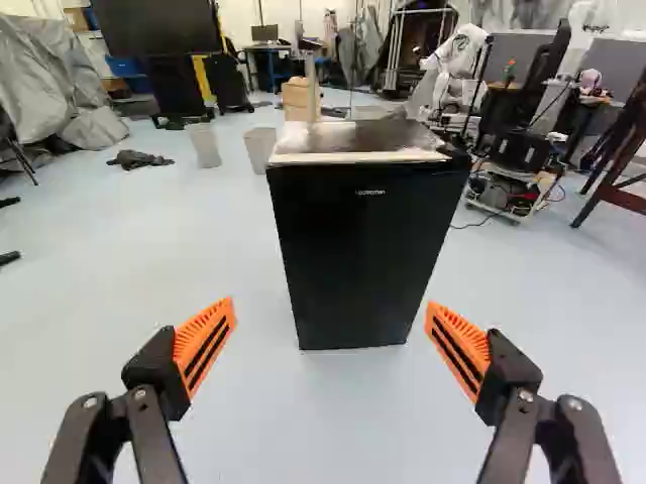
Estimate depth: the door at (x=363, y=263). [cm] 70.5
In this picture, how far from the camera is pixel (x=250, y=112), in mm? 4629
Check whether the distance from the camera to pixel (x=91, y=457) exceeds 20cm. no
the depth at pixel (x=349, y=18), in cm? 610.0
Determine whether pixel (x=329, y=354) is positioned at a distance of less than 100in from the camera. yes
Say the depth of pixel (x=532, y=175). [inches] 57.7
